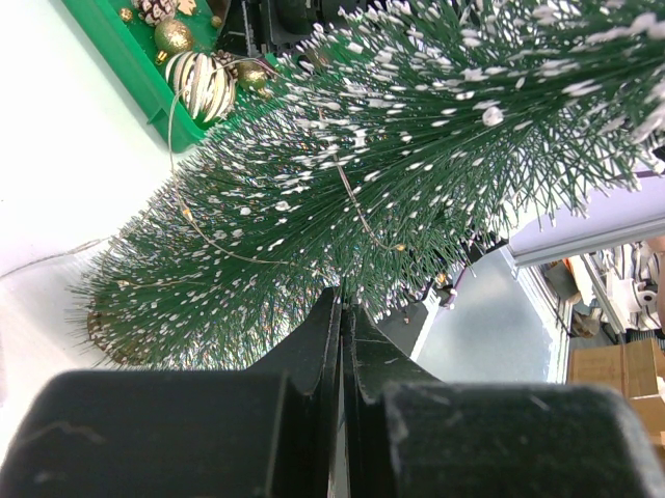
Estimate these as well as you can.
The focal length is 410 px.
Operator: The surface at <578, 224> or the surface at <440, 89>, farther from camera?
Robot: The surface at <578, 224>.
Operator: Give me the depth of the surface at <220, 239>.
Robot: About 17.0 cm.
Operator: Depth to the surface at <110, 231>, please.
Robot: About 34.8 cm.
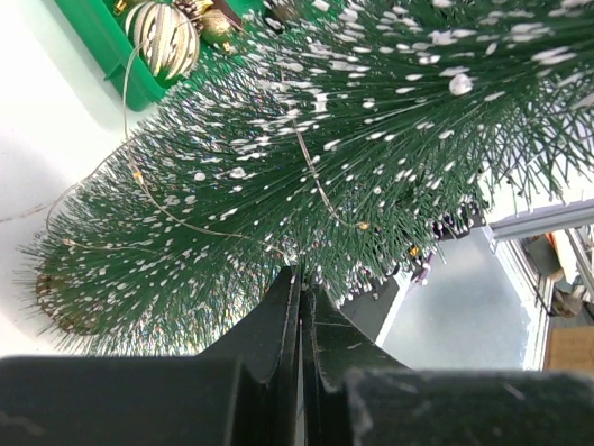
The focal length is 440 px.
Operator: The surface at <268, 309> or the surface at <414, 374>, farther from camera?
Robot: The surface at <268, 309>.
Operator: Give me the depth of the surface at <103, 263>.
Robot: About 22.4 cm.
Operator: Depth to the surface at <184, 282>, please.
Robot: About 19.5 cm.
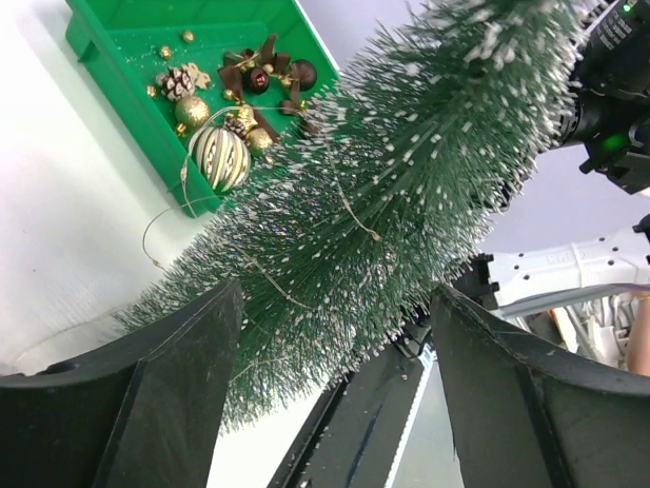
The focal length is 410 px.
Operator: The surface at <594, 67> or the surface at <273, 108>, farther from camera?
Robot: The surface at <273, 108>.
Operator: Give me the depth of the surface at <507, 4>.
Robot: About 10.1 cm.
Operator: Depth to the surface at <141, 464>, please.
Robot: About 7.8 cm.
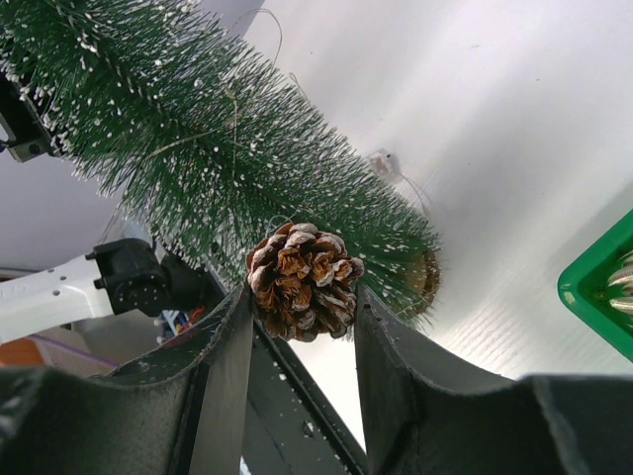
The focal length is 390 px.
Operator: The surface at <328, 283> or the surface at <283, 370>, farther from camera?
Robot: The surface at <283, 370>.
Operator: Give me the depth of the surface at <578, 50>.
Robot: About 33.5 cm.
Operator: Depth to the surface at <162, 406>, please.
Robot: About 4.7 cm.
